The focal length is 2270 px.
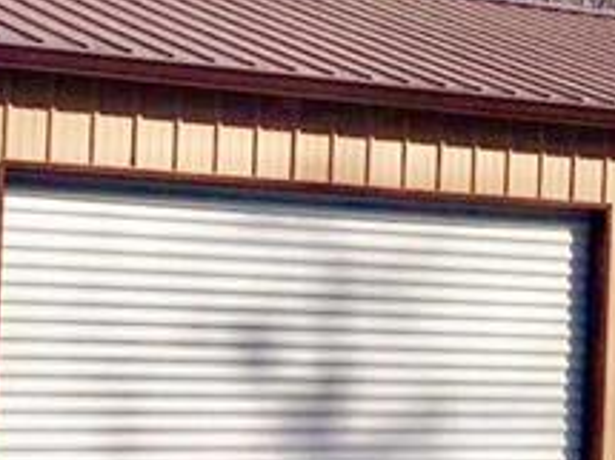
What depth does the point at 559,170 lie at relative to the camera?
1168 cm

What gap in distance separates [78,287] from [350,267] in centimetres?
152

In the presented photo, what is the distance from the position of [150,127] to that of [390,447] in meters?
2.18

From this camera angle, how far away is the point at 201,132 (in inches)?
411

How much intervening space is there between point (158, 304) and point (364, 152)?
1292 millimetres

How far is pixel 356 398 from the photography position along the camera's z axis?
11198 millimetres

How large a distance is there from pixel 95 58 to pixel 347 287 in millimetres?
1956

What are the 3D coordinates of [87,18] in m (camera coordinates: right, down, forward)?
(-1.06, -1.02, 10.91)

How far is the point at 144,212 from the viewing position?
10.4m

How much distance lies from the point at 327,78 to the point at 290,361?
4.55 feet

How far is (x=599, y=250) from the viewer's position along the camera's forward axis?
11.9 m

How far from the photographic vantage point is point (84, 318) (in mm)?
10278

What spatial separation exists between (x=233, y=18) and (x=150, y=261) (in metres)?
2.04

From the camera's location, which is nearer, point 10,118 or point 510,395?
point 10,118

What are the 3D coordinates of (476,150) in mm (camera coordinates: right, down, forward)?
(845, -401, 11380)

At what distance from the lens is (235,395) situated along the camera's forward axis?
10791 millimetres

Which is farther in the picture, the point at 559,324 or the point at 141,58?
the point at 559,324

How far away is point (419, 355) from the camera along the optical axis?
1141 cm

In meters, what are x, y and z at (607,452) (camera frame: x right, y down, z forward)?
(1.57, 1.17, 11.90)

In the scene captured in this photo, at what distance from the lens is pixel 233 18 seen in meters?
12.0
